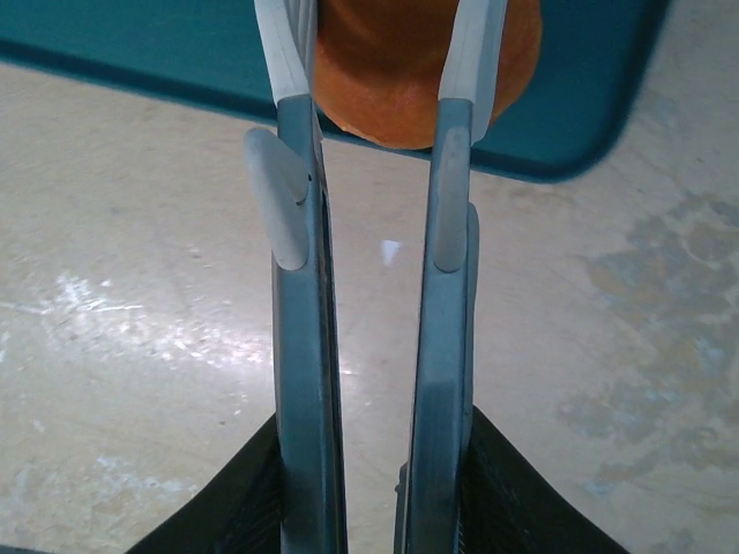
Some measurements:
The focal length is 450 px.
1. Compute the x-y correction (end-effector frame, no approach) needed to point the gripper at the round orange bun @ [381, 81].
Right by 0.1 centimeters, up by 6.2 centimeters.
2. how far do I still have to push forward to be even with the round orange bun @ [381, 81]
7.1 centimeters.
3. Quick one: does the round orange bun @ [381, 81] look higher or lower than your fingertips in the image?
Higher.
